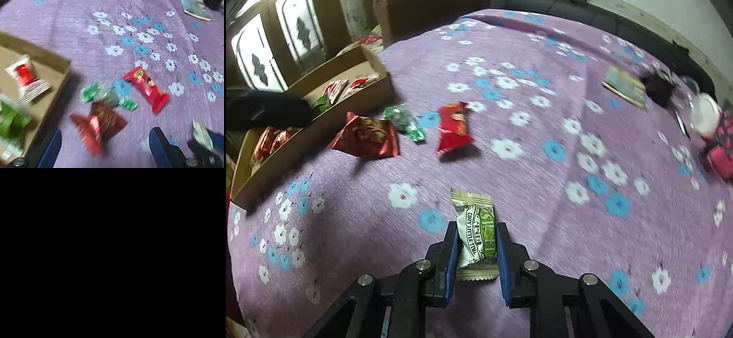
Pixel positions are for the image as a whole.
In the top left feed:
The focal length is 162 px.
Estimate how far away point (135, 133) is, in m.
0.198
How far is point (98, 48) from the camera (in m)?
0.249
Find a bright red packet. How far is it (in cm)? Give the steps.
Position in the image: (146, 88)
Edge pixels: (130, 70), (164, 107)
Size in the image = √((164 - 130)² + (107 - 70)²) = 50 px
Actual size ≈ 7.0 cm
Distance = focal length · actual size / size in the image = 162 · 7.0 / 50 = 22.7 cm
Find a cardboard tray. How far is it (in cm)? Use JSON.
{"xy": [54, 100], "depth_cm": 17.8}
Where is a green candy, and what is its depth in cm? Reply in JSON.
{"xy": [106, 96], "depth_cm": 20.0}
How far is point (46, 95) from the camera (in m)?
0.206
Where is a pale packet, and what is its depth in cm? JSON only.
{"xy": [199, 133], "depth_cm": 18.9}
